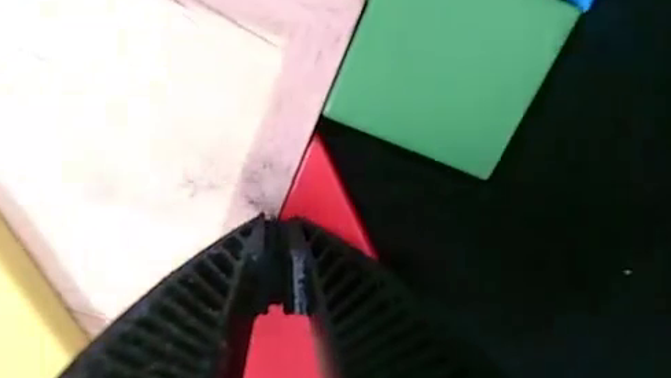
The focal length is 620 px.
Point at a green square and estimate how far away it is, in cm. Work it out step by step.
Pixel: (457, 43)
Endpoints: (361, 21), (531, 98)
Size in the image = √((531 - 361)² + (98 - 21)²) = 187 px
Actual size ≈ 3.5 cm
Depth = focal length × actual size / size in the image = 620 × 3.5 / 187 = 11.6 cm
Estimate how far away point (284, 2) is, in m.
0.109
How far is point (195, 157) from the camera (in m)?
0.125
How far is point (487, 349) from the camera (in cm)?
14.7
